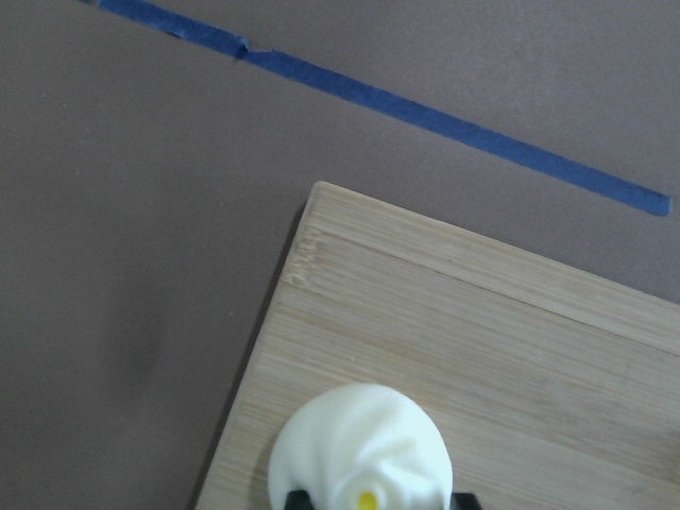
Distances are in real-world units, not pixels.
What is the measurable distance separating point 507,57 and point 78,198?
19.0cm

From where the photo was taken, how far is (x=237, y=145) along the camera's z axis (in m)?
0.203

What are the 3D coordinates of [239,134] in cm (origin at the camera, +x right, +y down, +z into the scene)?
(-4.2, -4.9, 20.3)

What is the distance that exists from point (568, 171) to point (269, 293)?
138mm

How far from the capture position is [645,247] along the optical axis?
209 mm

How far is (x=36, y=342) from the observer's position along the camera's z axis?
187mm

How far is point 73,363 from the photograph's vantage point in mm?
187

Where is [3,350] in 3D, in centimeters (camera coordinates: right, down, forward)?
(-12.8, 3.7, 18.6)

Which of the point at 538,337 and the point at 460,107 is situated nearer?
the point at 538,337

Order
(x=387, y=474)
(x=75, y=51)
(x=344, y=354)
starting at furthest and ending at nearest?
1. (x=75, y=51)
2. (x=344, y=354)
3. (x=387, y=474)

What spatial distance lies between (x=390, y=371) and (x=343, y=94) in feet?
0.380

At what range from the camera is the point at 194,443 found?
7.31 inches

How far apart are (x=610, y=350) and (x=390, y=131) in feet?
0.402

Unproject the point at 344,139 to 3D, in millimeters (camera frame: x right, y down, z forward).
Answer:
(1, -48, 206)

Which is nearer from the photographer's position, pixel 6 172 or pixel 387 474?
pixel 387 474

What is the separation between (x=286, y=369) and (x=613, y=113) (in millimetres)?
179

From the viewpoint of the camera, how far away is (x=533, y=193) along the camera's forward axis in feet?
0.685

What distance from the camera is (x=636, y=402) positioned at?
0.607 feet

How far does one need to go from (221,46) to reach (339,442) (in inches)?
6.47

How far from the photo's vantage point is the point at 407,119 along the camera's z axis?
0.209 meters

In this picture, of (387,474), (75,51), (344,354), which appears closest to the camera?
(387,474)

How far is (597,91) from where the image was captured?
21.7cm
